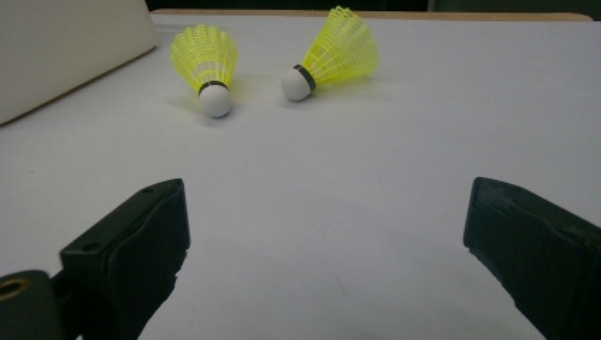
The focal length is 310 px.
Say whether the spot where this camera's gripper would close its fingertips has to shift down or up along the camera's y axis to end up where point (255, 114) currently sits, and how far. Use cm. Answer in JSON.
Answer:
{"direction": "up", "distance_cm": 5.4}

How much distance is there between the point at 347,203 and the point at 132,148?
18.4 cm

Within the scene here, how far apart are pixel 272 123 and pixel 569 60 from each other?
0.265 m

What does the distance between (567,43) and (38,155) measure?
49.1cm

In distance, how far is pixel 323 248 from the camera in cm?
15.6

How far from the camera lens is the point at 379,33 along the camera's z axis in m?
0.372

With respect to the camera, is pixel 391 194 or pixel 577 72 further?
pixel 577 72

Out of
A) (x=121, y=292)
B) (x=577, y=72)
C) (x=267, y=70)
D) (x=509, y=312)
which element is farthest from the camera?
(x=267, y=70)

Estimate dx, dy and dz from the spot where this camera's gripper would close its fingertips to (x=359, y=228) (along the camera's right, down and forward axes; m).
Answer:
(0.023, 0.025, 0.051)

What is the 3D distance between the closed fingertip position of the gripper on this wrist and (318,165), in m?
0.094

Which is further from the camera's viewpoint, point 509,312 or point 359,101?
point 359,101

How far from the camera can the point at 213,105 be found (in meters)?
0.255

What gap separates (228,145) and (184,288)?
0.115 meters

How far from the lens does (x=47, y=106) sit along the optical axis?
332 mm

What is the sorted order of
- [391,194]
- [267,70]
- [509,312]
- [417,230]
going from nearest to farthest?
[509,312] → [417,230] → [391,194] → [267,70]

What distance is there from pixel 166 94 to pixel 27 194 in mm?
149

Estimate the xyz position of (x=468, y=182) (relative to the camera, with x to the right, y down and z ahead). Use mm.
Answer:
(98, 7, 178)

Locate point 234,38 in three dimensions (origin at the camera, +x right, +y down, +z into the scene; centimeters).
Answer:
(-9.0, -18.1, 42.4)

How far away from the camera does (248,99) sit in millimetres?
285

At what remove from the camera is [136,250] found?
65 mm

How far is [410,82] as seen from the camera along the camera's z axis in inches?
10.71

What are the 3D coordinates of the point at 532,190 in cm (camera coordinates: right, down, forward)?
(12.7, 1.1, 16.8)

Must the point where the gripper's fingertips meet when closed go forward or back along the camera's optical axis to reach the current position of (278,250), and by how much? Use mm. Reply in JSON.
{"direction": "forward", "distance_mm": 47}

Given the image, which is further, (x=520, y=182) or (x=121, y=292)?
(x=520, y=182)

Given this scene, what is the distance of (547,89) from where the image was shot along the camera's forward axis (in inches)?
9.38

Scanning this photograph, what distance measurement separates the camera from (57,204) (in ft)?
0.687

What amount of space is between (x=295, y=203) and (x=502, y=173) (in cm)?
12.3
